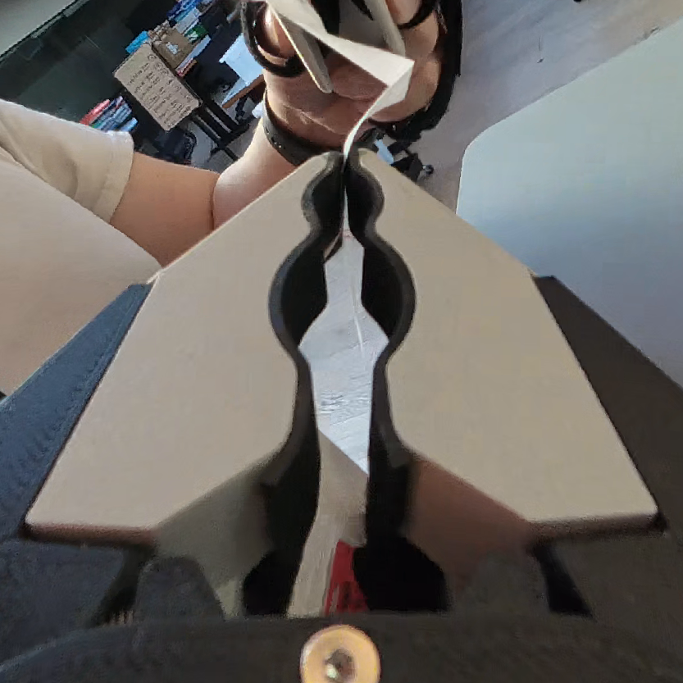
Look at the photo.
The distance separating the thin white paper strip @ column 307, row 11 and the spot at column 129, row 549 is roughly 12.5 centimeters.
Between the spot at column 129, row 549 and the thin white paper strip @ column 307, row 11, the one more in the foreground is the spot at column 129, row 549.
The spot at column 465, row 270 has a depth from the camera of 9.7 centimeters.
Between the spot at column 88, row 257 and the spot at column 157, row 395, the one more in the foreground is the spot at column 157, row 395.
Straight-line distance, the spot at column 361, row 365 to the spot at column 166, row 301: 222.2 centimeters.
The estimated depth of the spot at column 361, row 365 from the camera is 231.2 centimeters.
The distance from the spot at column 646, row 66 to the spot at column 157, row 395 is 45.0 centimeters.
